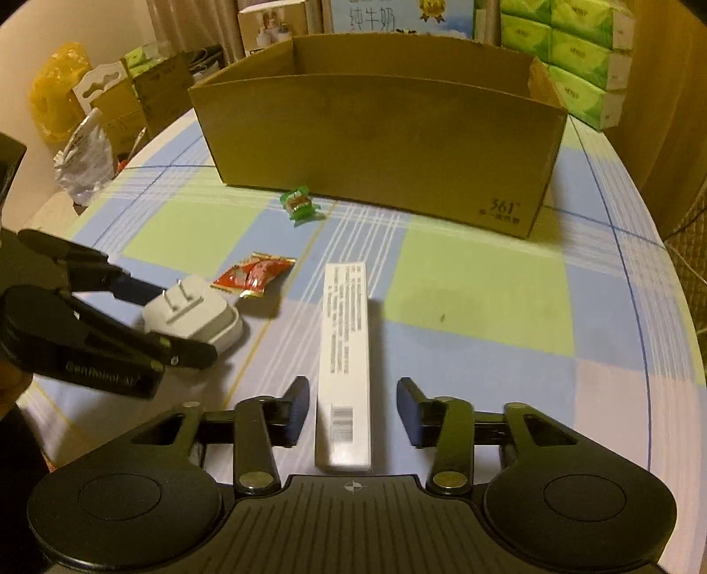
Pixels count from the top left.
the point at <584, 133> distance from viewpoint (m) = 0.401
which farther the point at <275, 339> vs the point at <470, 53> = point at <470, 53>
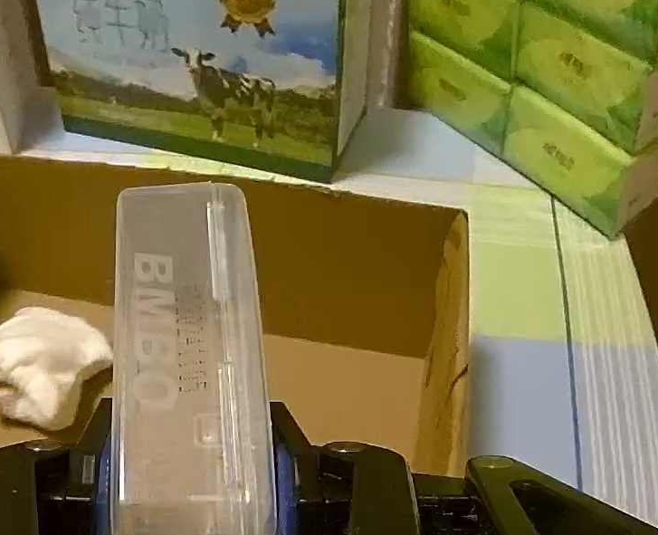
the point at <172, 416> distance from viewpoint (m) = 0.108
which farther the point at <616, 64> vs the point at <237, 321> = point at <616, 64>
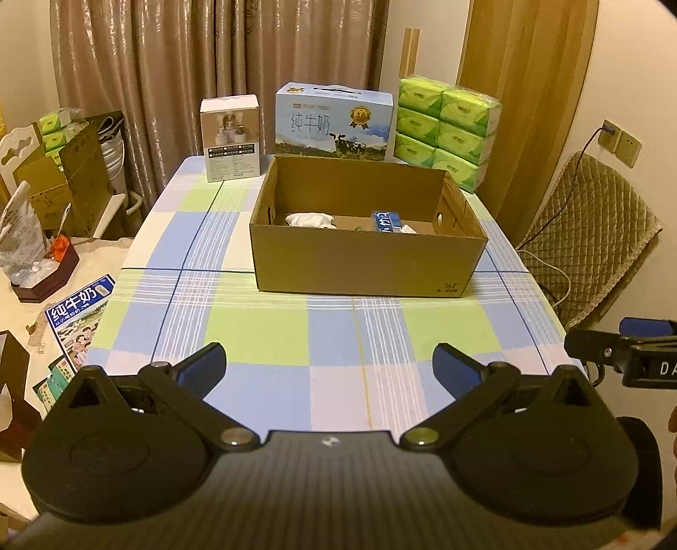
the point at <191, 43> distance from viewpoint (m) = 1.140
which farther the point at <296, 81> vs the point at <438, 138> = point at <296, 81>
